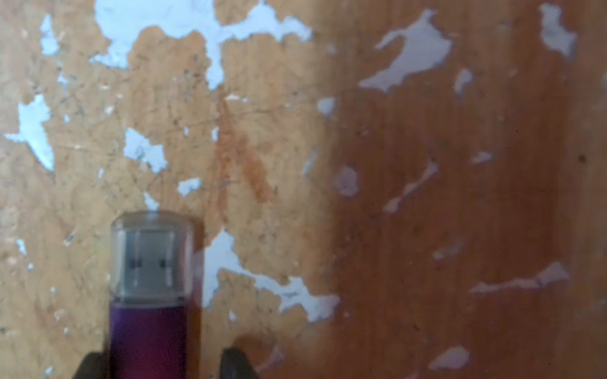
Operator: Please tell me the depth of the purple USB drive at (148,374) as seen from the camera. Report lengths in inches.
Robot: 4 inches
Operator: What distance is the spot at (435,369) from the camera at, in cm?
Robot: 13 centimeters
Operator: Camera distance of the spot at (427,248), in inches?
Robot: 5 inches
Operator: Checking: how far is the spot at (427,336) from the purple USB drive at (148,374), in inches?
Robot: 3 inches
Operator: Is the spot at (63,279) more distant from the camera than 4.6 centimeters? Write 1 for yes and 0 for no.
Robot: 1
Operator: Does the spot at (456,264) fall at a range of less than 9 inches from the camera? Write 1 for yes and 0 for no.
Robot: 1
